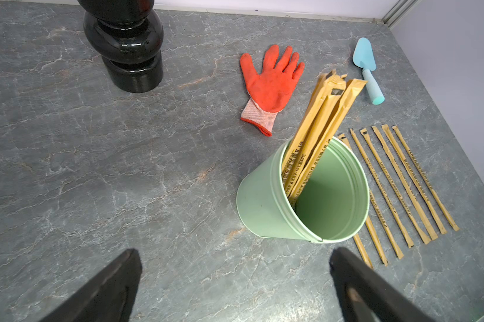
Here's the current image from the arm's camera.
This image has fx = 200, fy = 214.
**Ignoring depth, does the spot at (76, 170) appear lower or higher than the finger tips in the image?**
Higher

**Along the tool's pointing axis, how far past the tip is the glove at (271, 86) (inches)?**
Approx. 14.4 inches

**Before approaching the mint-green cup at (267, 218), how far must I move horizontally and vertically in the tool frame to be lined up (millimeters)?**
40 millimeters right and 79 millimeters down

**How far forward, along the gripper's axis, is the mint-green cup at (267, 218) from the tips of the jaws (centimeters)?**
Approx. 10.3 centimeters

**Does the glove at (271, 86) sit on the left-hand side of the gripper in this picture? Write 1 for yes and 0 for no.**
0

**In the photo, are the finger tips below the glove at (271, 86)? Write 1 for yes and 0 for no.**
1

